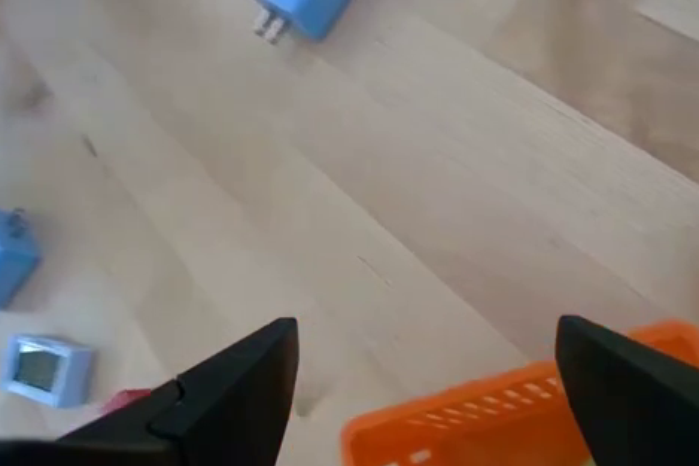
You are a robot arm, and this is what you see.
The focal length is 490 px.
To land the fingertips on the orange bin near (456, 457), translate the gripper 2 cm right, 9 cm down and 6 cm forward.
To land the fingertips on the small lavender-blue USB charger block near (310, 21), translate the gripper 5 cm left, 8 cm up and 19 cm forward.
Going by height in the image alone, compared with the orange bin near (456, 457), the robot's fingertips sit higher.
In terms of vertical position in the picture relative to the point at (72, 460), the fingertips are further up.
